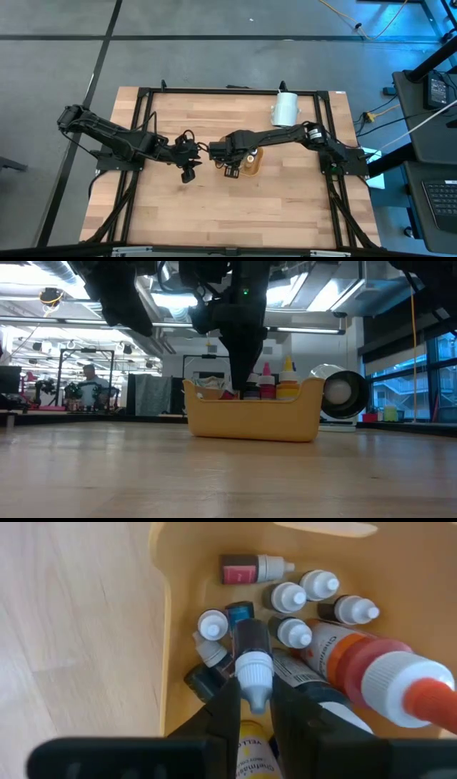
So is the big orange-capped bottle @ (400,675) left of the fingers, or right of them?
right
